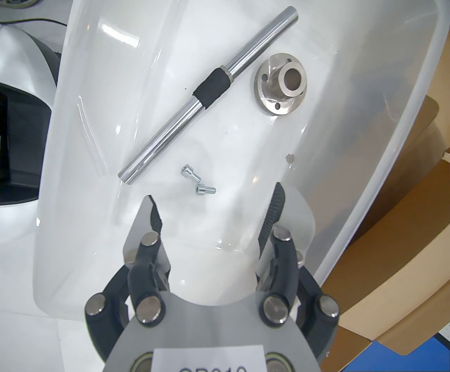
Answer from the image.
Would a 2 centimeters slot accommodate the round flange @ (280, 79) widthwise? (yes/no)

no

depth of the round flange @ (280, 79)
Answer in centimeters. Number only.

15.5

